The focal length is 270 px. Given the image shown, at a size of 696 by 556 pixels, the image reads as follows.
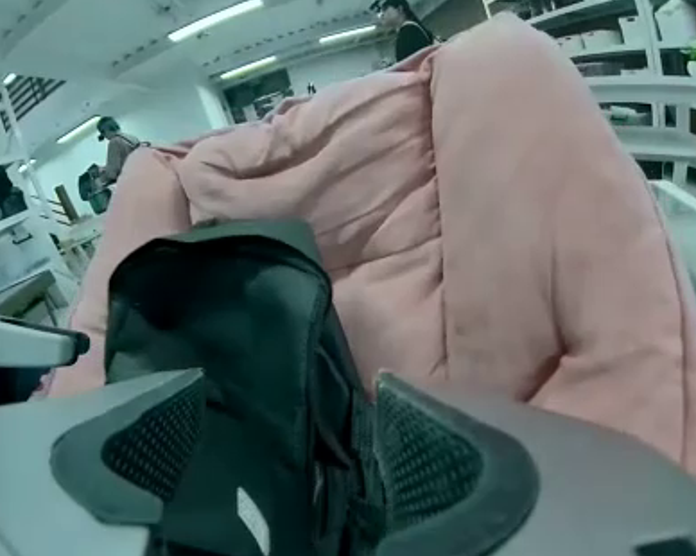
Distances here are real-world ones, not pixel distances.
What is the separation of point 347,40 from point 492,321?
627.1cm

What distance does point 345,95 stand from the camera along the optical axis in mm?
283

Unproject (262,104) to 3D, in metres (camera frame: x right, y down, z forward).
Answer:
(-1.533, -3.384, 4.421)

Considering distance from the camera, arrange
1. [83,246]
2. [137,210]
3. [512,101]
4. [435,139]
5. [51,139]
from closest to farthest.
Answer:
[512,101] → [435,139] → [137,210] → [83,246] → [51,139]

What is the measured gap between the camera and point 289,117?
29.8 centimetres

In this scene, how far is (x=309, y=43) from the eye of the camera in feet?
13.105

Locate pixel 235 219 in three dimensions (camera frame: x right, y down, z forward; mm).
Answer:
(-146, -76, 327)

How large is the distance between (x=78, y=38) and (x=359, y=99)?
13.273ft

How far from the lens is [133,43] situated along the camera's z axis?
2.102 metres

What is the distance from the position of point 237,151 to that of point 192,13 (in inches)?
164.37

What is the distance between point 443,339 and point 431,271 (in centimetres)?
7.1

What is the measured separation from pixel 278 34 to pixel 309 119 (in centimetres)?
549.5

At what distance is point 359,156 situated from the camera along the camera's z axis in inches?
11.31

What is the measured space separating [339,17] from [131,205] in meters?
5.779

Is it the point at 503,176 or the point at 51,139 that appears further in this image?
the point at 51,139

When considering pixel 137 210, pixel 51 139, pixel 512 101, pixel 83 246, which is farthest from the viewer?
pixel 51 139

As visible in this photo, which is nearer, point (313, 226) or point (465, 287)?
point (465, 287)

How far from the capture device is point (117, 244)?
0.313 meters

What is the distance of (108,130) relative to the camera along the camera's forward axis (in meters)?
1.678

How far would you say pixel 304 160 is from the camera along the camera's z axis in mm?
300

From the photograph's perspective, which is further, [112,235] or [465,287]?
[112,235]

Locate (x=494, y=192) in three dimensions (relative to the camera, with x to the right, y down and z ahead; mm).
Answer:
(122, -66, 212)

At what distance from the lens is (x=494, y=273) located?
0.215m
